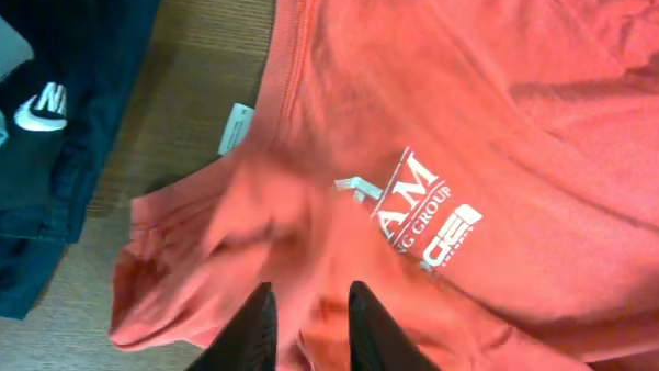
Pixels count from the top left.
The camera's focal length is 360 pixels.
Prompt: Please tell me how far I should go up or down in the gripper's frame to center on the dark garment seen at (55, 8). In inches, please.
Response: Move the gripper 3 in up.

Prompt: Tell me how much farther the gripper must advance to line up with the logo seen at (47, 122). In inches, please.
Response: 4 in in the pointing direction.

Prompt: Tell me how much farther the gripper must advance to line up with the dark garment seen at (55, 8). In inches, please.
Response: 4 in in the pointing direction.

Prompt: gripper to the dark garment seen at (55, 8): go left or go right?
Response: Confirmed: left.

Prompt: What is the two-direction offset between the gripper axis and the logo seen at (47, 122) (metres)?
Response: It's 0.13 m to the left and 0.02 m up in the gripper's frame.

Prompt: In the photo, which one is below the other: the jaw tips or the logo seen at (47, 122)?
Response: In the photo, the jaw tips are below the logo seen at (47, 122).

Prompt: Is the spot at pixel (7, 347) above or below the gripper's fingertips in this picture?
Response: The spot at pixel (7, 347) appears below the gripper's fingertips in the picture.

